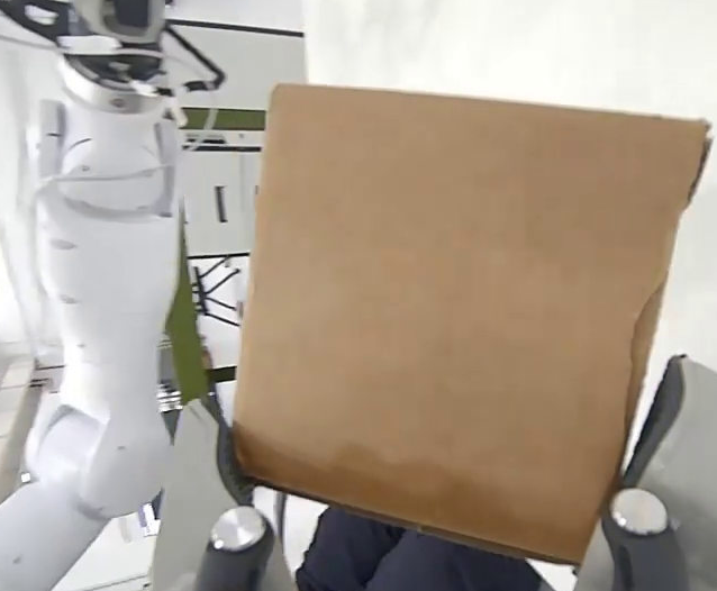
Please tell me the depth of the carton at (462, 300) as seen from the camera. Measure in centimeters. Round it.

10 cm

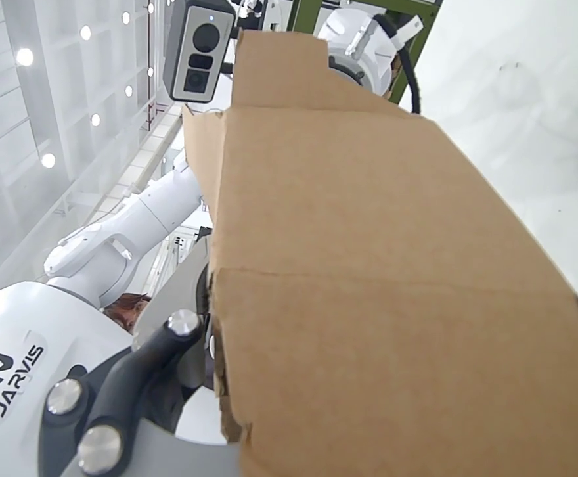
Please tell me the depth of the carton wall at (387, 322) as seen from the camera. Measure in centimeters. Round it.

6 cm

